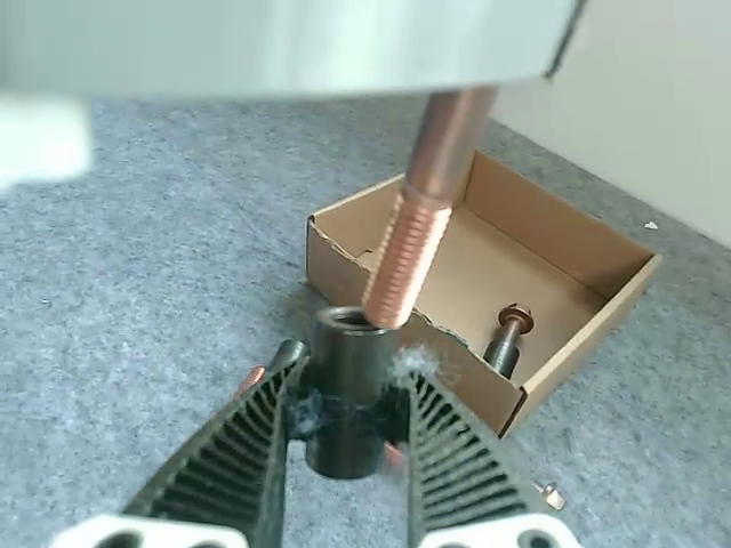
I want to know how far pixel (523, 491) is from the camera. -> about 8.3 centimetres
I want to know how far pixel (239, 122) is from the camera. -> about 46.6 centimetres
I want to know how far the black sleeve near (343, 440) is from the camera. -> about 10.9 centimetres
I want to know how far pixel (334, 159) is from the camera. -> about 44.1 centimetres
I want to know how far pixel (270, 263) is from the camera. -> about 33.5 centimetres
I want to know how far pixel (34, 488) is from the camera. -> about 21.6 centimetres
